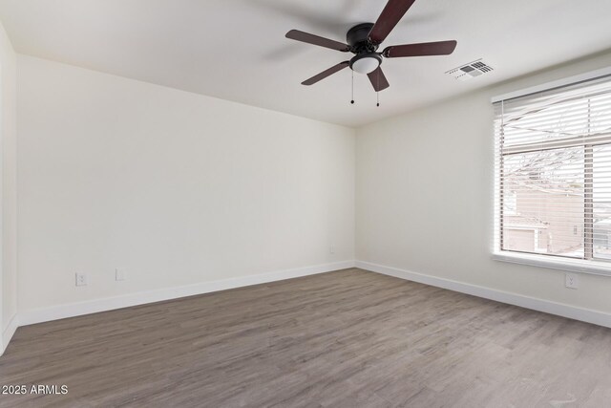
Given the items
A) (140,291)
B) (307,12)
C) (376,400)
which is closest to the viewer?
(376,400)

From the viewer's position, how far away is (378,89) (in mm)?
2865

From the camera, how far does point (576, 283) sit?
2797 millimetres

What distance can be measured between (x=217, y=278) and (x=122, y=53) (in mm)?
2631

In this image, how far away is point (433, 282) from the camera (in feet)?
13.0

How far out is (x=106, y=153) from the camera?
305 cm

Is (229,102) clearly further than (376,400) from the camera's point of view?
Yes

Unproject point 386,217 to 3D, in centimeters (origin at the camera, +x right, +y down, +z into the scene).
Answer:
(130, 21, 468)

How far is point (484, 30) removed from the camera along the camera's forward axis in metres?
2.26

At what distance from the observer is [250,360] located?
2.07 m

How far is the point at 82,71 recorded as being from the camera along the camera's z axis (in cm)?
292

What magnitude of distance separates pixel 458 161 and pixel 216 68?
309 cm

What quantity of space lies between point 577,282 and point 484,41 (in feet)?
7.90

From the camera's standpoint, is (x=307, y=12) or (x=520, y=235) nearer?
(x=307, y=12)

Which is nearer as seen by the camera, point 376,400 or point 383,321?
point 376,400

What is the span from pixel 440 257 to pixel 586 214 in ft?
5.14

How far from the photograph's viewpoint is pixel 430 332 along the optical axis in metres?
2.52

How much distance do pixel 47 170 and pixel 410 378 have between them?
3574mm

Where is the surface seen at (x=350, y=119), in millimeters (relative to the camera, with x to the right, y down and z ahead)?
(729, -1350, 4676)

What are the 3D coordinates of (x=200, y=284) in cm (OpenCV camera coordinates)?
(-130, 100, 362)

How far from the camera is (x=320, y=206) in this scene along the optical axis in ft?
15.7

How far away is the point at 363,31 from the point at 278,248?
3.02 meters

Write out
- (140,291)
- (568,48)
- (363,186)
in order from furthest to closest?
(363,186) > (140,291) > (568,48)
